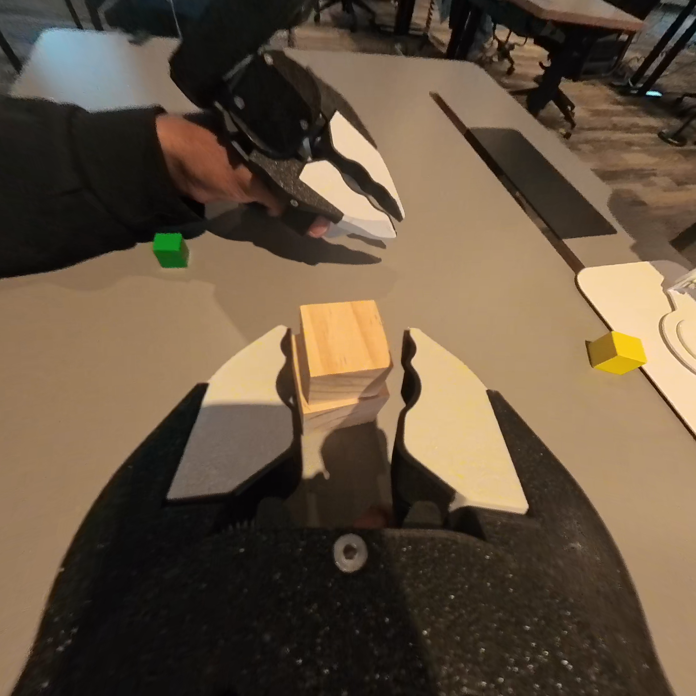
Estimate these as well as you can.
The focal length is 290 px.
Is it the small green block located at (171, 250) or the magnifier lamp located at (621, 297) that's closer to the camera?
the small green block
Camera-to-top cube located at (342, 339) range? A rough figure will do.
14 centimeters
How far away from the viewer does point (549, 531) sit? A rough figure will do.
6 centimeters
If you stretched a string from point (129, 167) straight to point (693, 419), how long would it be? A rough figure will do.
49 centimeters
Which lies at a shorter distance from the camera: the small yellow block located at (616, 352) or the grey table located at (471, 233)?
the small yellow block
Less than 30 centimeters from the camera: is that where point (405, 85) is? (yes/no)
no
